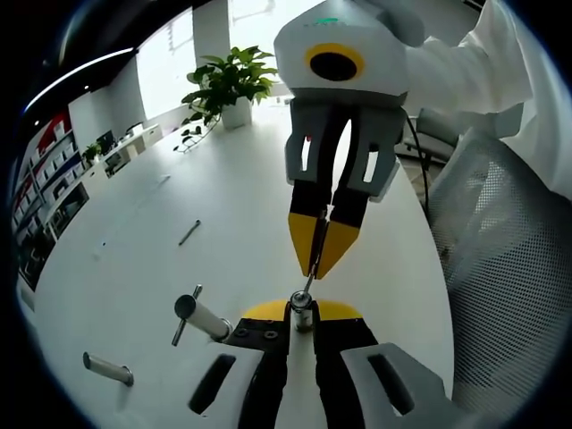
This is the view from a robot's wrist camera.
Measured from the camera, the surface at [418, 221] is 23.7 cm away.
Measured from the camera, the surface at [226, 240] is 23.5 cm away.
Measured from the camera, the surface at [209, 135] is 66.7 cm away.
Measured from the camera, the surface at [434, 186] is 24.3 cm away.
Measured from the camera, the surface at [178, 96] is 223.0 cm away.
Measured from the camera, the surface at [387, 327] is 14.0 cm away.
